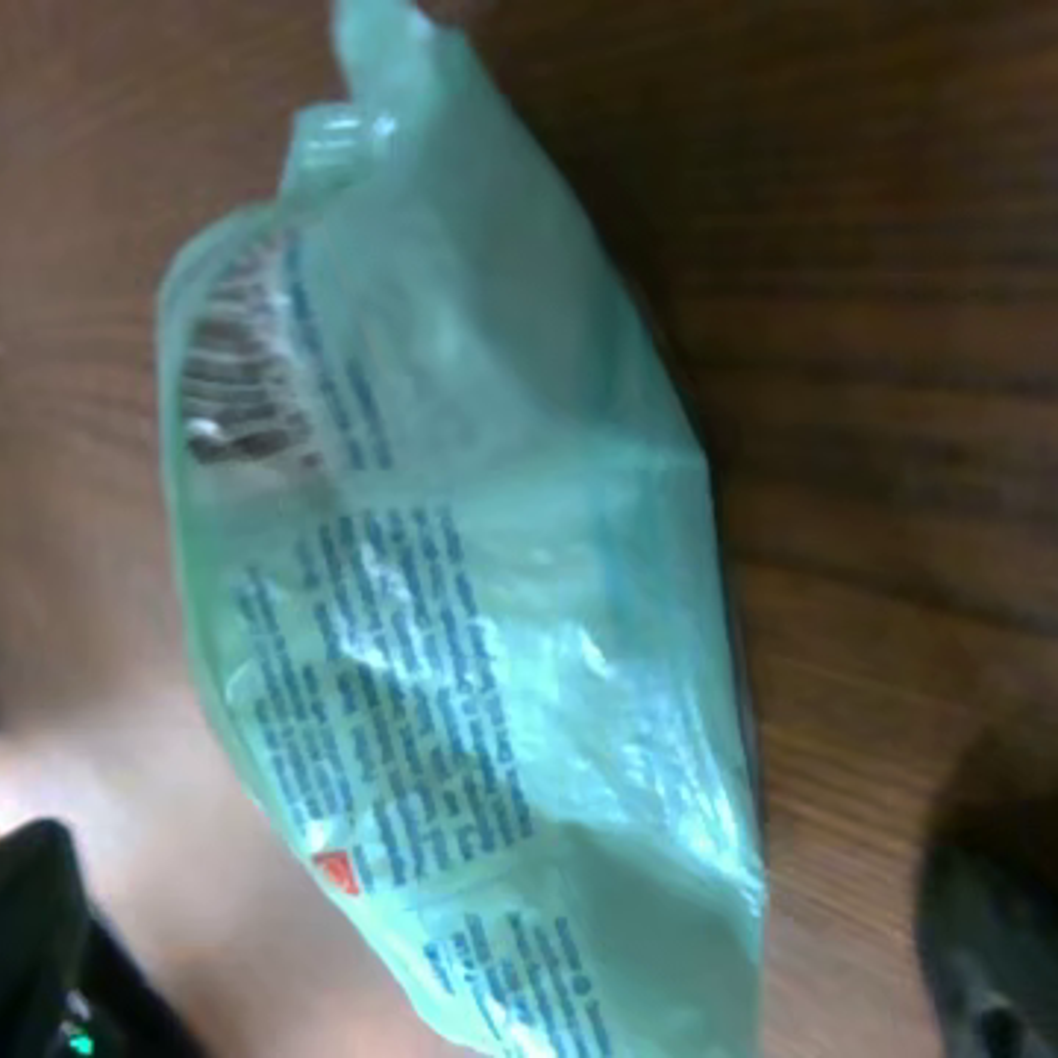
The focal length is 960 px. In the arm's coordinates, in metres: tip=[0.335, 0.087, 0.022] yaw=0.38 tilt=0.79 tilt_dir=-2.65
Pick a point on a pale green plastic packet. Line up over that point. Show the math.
Pale green plastic packet: at (436, 468)
Going straight down, the gripper lands at: (565, 826)
Offset right in the image ≈ -0.017 m
Offset up in the image ≈ 0.037 m
Image right, in the arm's axes = (cos(yaw), sin(yaw)) = (cos(0.38), sin(0.38)) = (0.929, 0.371)
Image up, in the arm's axes = (-sin(yaw), cos(yaw)) = (-0.371, 0.929)
Move = offset right * image right + offset up * image up = -0.017 * (0.929, 0.371) + 0.037 * (-0.371, 0.929) = (-0.030, 0.028) m
New position = tip + move = (0.335, 0.087) + (-0.030, 0.028) = (0.305, 0.115) m
Distance to move = sqrt((-0.030)^2 + 0.028^2) = 0.041 m
Lined up before moving (within 0.02 m)? 0.041 >= 0.02, so no
